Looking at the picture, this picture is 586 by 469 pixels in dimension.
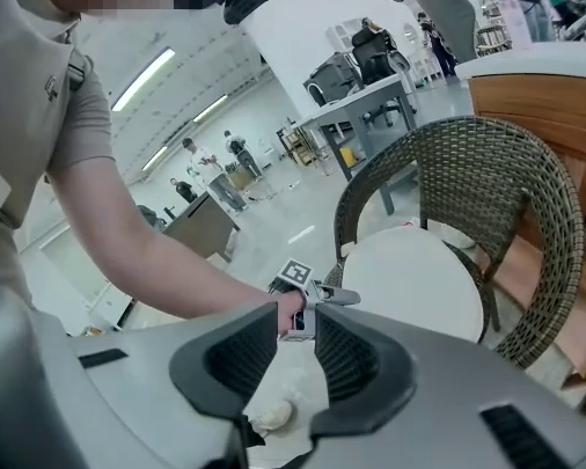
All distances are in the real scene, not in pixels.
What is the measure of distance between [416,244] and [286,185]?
110.70 inches

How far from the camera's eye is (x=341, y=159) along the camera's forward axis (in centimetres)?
153.2

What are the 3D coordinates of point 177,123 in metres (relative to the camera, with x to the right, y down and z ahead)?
(-3.568, -3.326, 4.216)

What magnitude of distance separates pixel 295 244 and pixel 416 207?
100.8 centimetres

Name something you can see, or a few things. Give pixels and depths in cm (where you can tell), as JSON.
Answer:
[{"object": "chair", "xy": [511, 195]}, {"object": "cushion", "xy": [414, 277], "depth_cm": 37.1}]

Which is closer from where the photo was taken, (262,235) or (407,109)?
(407,109)

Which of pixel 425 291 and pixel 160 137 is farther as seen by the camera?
pixel 160 137

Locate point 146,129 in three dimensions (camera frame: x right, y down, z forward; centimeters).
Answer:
(-380.4, -262.0, 328.6)

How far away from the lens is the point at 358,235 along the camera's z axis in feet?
3.90

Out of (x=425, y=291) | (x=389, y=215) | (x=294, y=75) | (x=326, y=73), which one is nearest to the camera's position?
(x=425, y=291)

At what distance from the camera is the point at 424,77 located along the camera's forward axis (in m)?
2.58

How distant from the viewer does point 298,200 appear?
7.444 ft

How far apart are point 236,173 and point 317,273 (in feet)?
16.43

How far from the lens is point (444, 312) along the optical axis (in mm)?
277

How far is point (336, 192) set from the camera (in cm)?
182.1

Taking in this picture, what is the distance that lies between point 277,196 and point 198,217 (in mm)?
1374

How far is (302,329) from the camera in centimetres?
31.4

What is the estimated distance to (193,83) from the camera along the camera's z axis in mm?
2955
